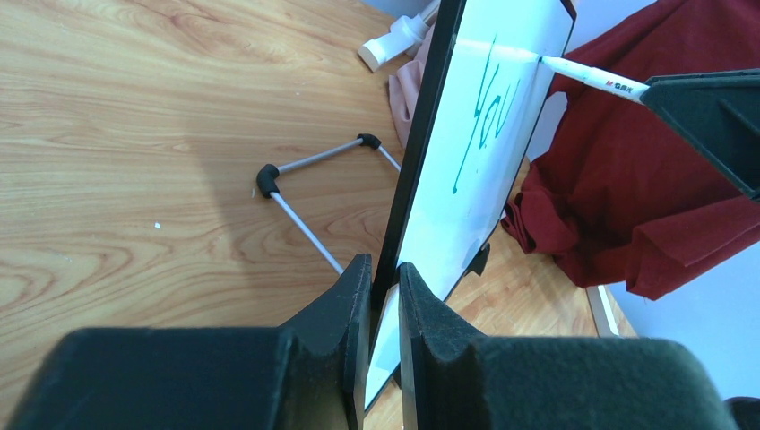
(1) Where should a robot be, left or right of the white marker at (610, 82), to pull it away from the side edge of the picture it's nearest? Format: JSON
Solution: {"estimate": "left"}
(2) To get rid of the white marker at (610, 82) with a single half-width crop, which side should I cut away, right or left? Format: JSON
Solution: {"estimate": "right"}
